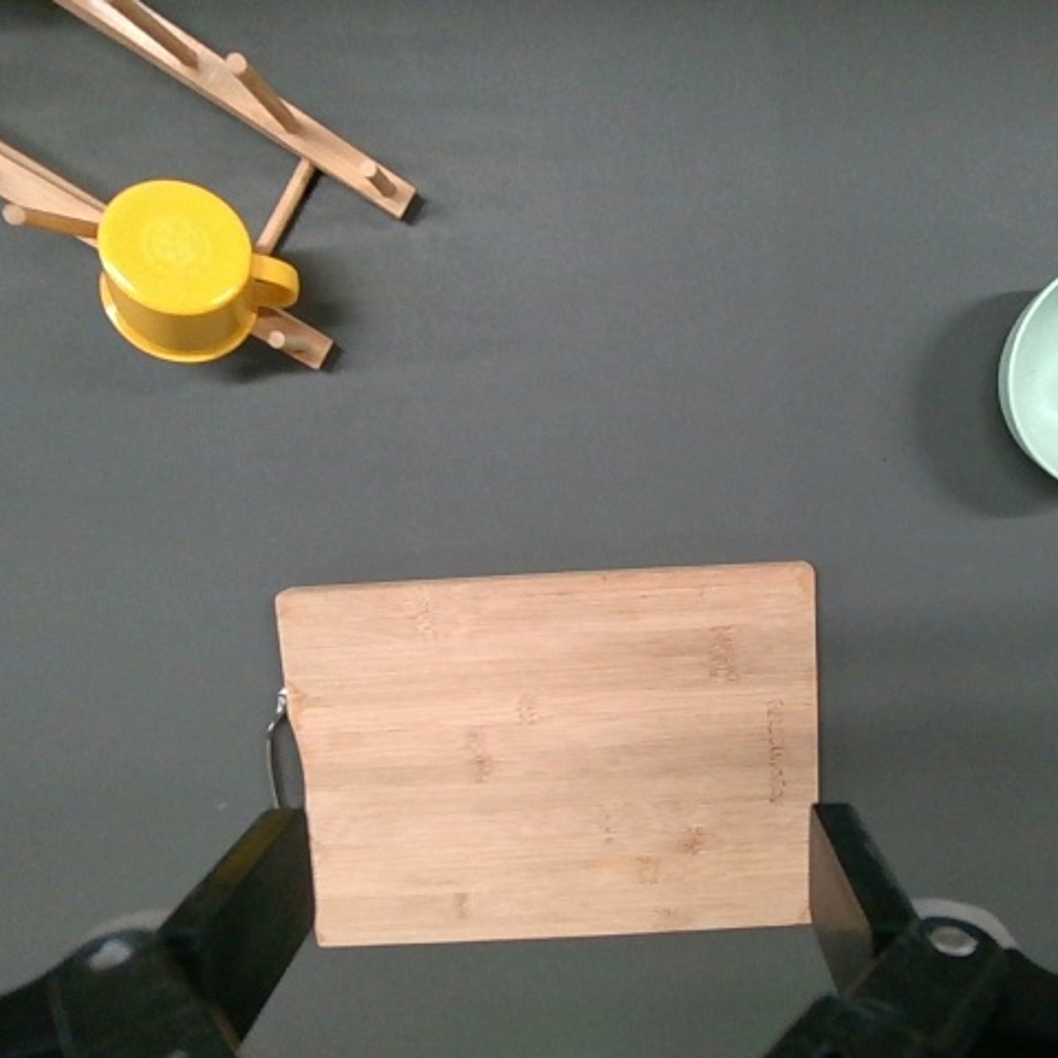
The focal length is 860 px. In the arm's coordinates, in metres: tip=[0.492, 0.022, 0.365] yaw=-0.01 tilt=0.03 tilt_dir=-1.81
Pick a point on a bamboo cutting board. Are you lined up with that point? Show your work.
Bamboo cutting board: at (558, 754)
Spot straight below the gripper: (605, 566)
Offset right in the image ≈ -0.032 m
Offset up in the image ≈ -0.119 m
Image right, in the arm's axes = (cos(yaw), sin(yaw)) = (cos(-0.01), sin(-0.01)) = (1.000, -0.010)
Image up, in the arm's axes = (-sin(yaw), cos(yaw)) = (0.010, 1.000)
Move = offset right × image right + offset up × image up = -0.032 × (1.000, -0.010) + (-0.119) × (0.010, 1.000) = (-0.033, -0.119) m
New position = tip + move = (0.492, 0.022) + (-0.033, -0.119) = (0.459, -0.097) m
Distance to move = √((-0.033)² + (-0.119)²) = 0.123 m
Lined up (within 0.02 m)? 0.123 ≥ 0.02, so no
